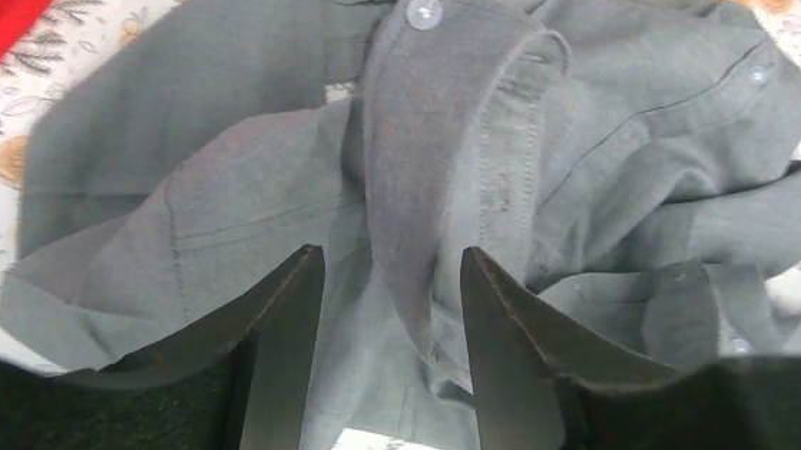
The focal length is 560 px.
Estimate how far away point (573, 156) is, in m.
0.324
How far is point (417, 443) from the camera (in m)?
0.322
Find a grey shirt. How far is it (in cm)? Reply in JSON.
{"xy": [602, 141], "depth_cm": 33.0}
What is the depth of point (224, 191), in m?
0.210
